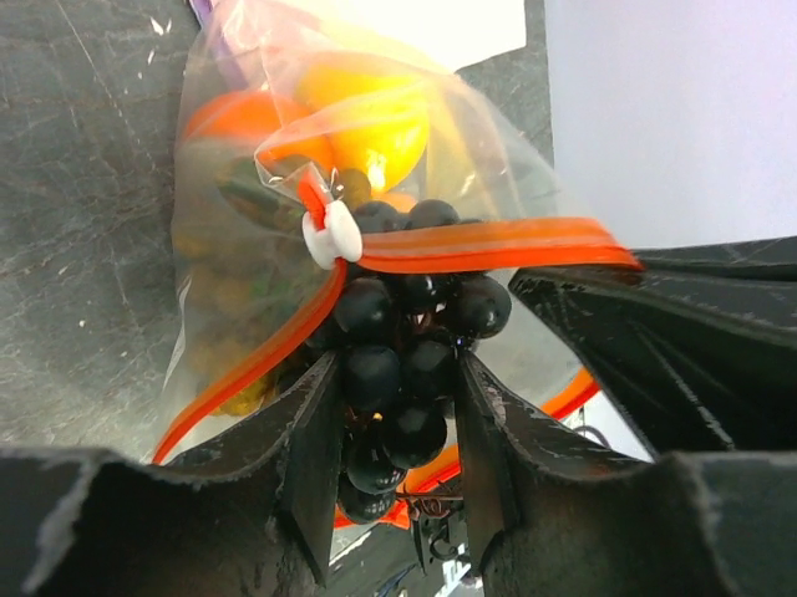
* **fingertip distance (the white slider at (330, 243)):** 45mm
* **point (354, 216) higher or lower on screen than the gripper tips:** higher
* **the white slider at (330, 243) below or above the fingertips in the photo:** above
